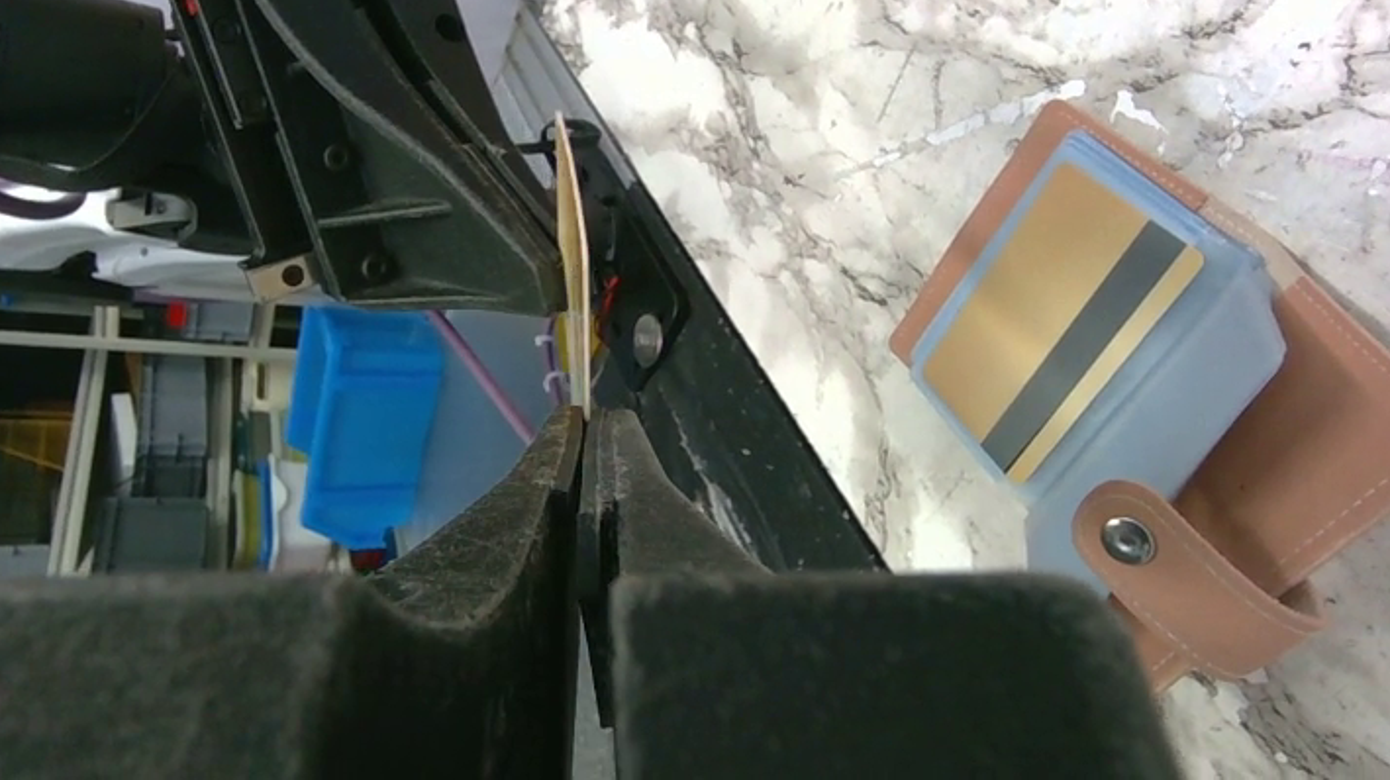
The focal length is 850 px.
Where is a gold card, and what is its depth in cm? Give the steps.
Pixel: (1091, 271)
Opposite edges: (962, 422), (1136, 209)
Size in pixels = sqrt((1136 - 962)^2 + (422 - 209)^2) = 275 px
Physical size: about 8.3 cm
Depth = focal length * physical size / size in pixels = 850 * 8.3 / 275 = 25.7 cm
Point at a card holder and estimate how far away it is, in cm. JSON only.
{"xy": [1338, 441], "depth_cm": 16.6}
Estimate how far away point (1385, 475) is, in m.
0.155
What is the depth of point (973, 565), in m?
0.286
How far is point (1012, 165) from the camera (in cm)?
27.4
